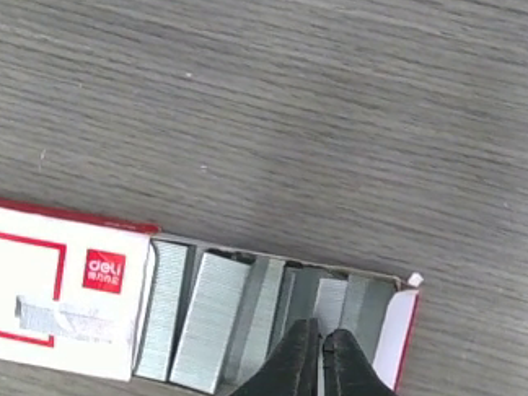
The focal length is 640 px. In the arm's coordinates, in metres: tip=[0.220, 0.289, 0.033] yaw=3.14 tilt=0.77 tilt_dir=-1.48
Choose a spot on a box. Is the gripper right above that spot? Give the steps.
Box: at (83, 294)
Spot straight below the gripper: (323, 330)
Error right in the image ~ -0.059 m
Error up in the image ~ 0.009 m
Image right, in the arm's axes = (cos(yaw), sin(yaw)) = (cos(3.14), sin(3.14)) = (-1.000, 0.002)
Image up, in the arm's axes = (-sin(yaw), cos(yaw)) = (-0.002, -1.000)
Move = error right * image right + error up * image up = -0.059 * (-1.000, 0.002) + 0.009 * (-0.002, -1.000) = (0.059, -0.009) m
Goal = tip + move = (0.220, 0.289) + (0.059, -0.009) = (0.279, 0.280) m
Distance to move = sqrt(0.059**2 + (-0.009)**2) = 0.060 m
Lined up (within 0.02 m)? 0.060 >= 0.02, so no
